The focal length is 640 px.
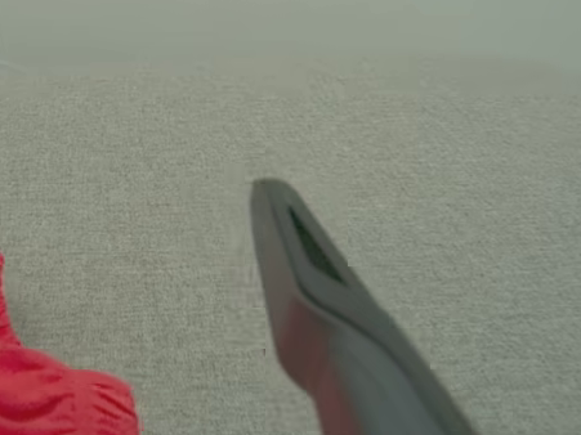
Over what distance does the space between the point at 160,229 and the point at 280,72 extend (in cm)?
20.7

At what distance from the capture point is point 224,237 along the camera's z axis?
286 mm

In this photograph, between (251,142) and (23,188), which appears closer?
(23,188)

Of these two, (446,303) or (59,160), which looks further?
(59,160)

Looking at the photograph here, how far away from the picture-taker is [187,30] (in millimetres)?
729

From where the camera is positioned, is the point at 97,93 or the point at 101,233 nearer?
the point at 101,233

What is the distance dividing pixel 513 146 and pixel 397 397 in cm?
34.3

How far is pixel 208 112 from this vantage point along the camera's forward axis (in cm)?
38.1

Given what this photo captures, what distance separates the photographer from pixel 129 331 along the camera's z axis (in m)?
0.235

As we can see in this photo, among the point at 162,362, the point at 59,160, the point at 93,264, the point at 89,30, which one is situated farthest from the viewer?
the point at 89,30

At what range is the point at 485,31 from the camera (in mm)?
835

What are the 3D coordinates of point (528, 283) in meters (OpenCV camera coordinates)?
(0.093, 0.026, 0.300)

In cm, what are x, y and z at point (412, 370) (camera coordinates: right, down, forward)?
(1.3, 1.7, 7.9)

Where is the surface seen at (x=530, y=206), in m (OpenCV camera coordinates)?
(0.110, -0.007, 0.350)

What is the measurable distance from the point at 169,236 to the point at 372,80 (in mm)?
229

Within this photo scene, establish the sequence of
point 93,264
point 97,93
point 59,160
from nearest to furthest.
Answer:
point 93,264
point 59,160
point 97,93

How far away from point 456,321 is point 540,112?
0.216m

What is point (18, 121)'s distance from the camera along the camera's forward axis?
33.8 centimetres

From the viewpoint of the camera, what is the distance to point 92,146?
32.7cm

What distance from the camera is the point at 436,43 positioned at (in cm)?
82.7

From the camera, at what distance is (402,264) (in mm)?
295

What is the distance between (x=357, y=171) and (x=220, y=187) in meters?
0.074

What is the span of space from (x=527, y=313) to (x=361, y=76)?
0.722 ft
